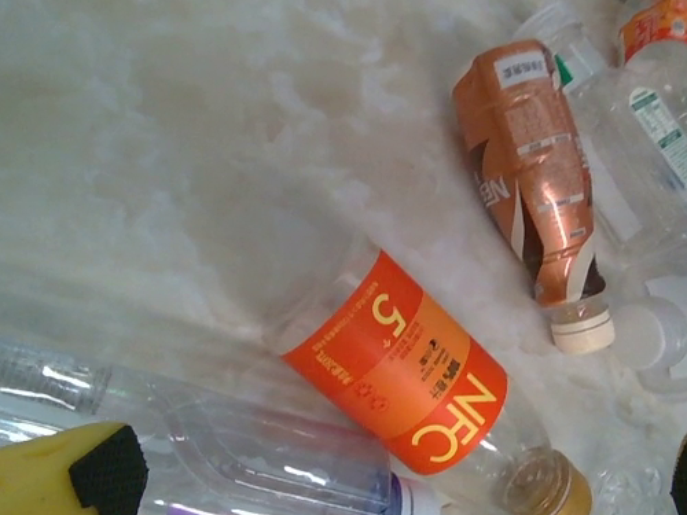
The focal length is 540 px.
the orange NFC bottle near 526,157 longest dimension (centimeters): 16.2
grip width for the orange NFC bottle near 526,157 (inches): 2.1
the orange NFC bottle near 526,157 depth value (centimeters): 26.8
